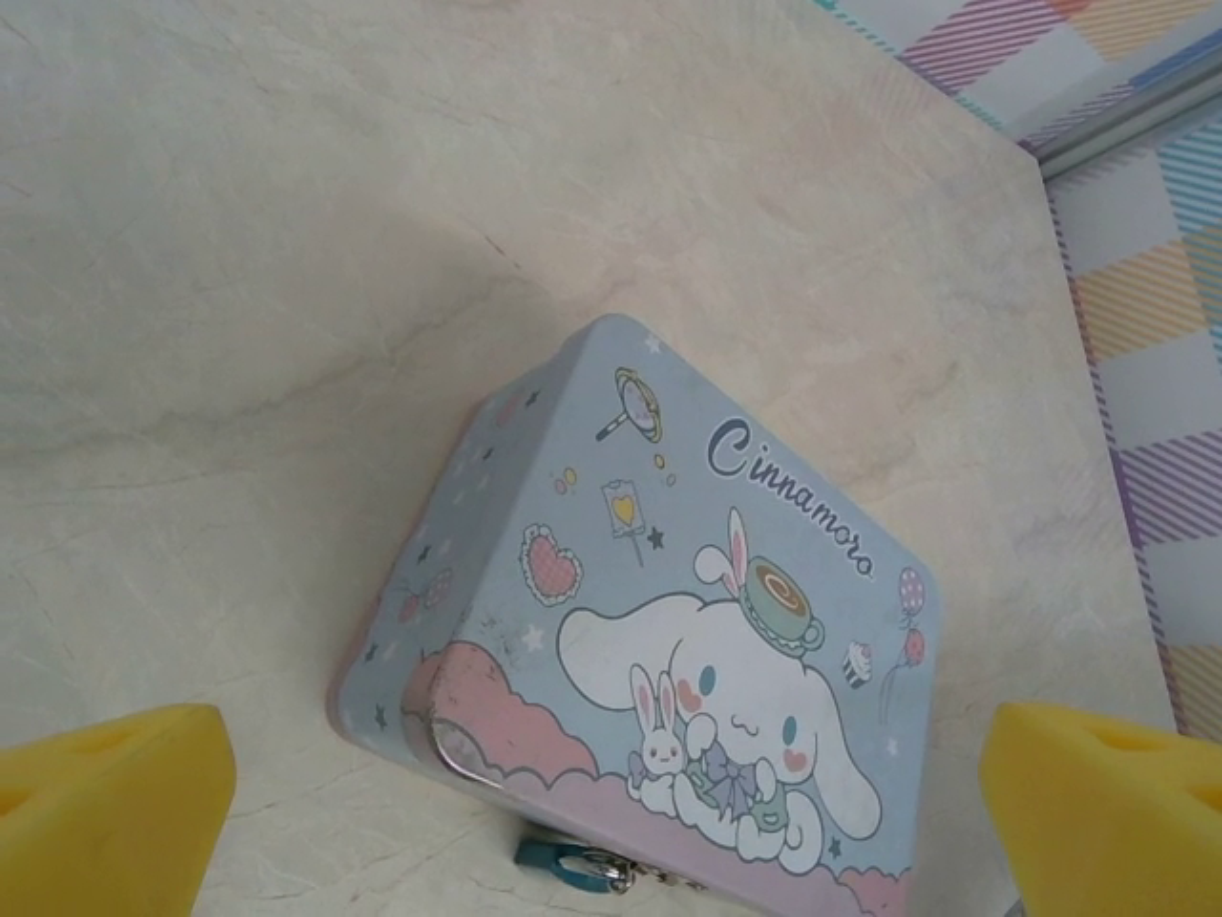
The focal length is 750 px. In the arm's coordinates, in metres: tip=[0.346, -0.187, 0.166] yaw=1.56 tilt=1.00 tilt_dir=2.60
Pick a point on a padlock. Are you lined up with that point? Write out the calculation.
Padlock: at (566, 864)
Going straight down, the gripper lands at: (269, 742)
Gap right in the image ≈ 0.076 m
Gap up in the image ≈ -0.032 m
Image right, in the arm's axes = (cos(yaw), sin(yaw)) = (cos(1.56), sin(1.56)) = (0.011, 1.000)
Image up, in the arm's axes = (-sin(yaw), cos(yaw)) = (-1.000, 0.011)
Move = gap right × image right + gap up × image up = 0.076 × (0.011, 1.000) + (-0.032) × (-1.000, 0.011) = (0.033, 0.076) m
New position = tip + move = (0.346, -0.187) + (0.033, 0.076) = (0.379, -0.111) m
Distance to move = √(0.033² + 0.076²) = 0.083 m
Lined up (within 0.02 m)? 0.083 ≥ 0.02, so no
